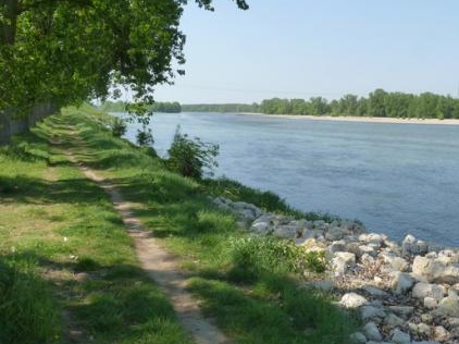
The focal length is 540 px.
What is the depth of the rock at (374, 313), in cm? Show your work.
Edge pixels: (360, 314), (384, 311)
Actual span: about 34.9 cm
Apparent span = sqrt((384 - 360)^2 + (314 - 311)^2) = 24 px
Depth = focal length * actual span / apparent span = 540 * 34.9 / 24 = 785.2 cm
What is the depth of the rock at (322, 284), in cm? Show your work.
Edge pixels: (311, 284), (334, 284)
Actual span: about 36.1 cm
Apparent span = 334 - 311 = 23 px
Depth = focal length * actual span / apparent span = 540 * 36.1 / 23 = 847.6 cm
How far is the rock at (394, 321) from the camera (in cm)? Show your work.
Edge pixels: (383, 321), (404, 321)
Actual span: about 28.8 cm
Apparent span = 404 - 383 = 21 px
Depth = focal length * actual span / apparent span = 540 * 28.8 / 21 = 740.6 cm
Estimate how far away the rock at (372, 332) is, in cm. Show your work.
Edge pixels: (369, 322), (378, 341)
Actual span: about 28.6 cm
Apparent span = sqrt((378 - 369)^2 + (341 - 322)^2) = 21 px
Depth = focal length * actual span / apparent span = 540 * 28.6 / 21 = 735.4 cm
